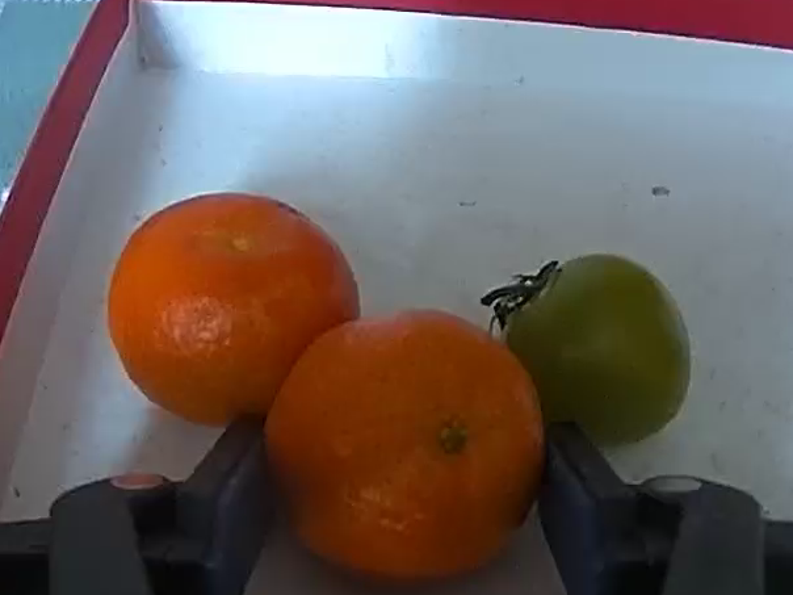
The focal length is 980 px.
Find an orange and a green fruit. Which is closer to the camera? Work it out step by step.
Orange: at (403, 428), depth ≈ 13.1 cm
Green fruit: at (592, 327), depth ≈ 16.3 cm
Compare the depths: 13.1 < 16.3
Closer: orange
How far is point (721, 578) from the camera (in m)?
0.081
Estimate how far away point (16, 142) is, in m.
0.236
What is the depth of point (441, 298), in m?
0.205
